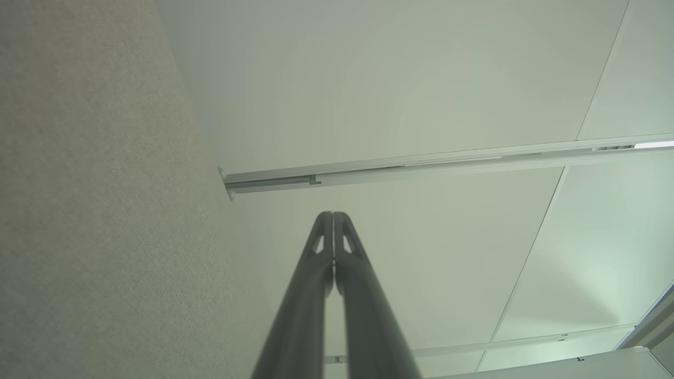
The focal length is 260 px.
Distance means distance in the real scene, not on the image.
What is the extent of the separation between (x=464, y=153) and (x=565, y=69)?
26.5 cm

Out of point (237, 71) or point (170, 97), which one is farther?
point (237, 71)

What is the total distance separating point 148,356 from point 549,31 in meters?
0.786

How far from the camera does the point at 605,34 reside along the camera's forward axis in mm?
494

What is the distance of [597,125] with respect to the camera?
0.588 meters

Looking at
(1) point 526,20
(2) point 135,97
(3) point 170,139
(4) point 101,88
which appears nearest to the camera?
(4) point 101,88

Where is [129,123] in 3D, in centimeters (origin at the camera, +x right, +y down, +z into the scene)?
(-16.8, -4.9, 20.9)

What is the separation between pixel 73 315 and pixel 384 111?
573 millimetres

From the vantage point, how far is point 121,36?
209 millimetres

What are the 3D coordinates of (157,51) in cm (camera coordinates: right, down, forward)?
(-18.2, -13.6, 26.0)

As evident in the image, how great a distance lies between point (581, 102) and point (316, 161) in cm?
62.3

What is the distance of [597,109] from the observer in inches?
22.34

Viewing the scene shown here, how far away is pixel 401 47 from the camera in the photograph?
0.527 m

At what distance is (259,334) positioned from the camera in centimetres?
46.2

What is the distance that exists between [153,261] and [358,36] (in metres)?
0.510

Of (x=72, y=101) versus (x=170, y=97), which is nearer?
(x=72, y=101)

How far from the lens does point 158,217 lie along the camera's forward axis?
0.752 feet

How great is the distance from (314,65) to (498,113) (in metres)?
0.428

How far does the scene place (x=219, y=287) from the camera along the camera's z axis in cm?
32.6

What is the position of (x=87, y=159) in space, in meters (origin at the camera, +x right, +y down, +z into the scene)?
(-0.164, -0.017, 0.166)

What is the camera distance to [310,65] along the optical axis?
1.782 ft

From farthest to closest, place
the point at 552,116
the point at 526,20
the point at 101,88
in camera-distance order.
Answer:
the point at 552,116 > the point at 526,20 > the point at 101,88

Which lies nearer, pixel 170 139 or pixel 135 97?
pixel 135 97
